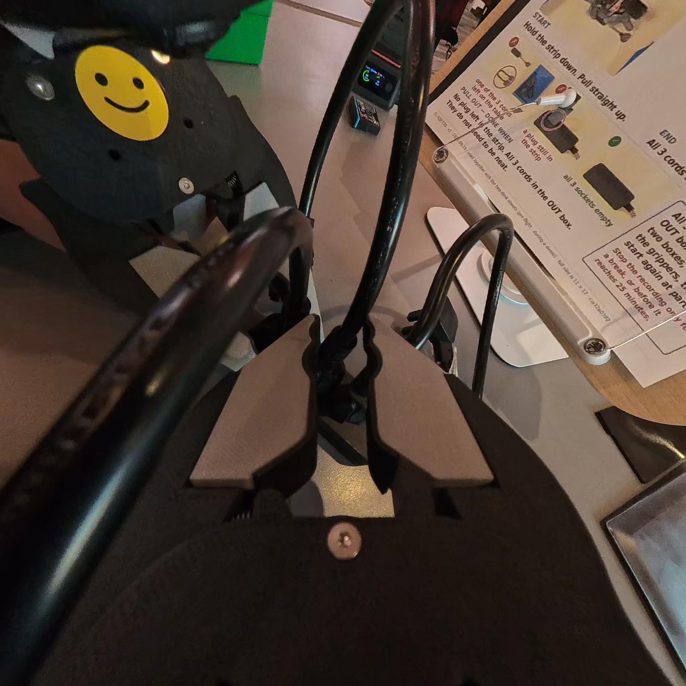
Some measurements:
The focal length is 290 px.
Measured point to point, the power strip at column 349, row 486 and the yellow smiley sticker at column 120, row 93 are 21.7 cm apart.
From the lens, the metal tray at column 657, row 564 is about 23.9 cm away.
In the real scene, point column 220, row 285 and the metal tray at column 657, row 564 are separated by 39.2 cm, point to point.
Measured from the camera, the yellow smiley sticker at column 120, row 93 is 9.8 cm away.
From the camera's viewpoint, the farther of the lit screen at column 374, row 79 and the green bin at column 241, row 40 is the lit screen.
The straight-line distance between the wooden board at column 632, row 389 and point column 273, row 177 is 27.3 cm.
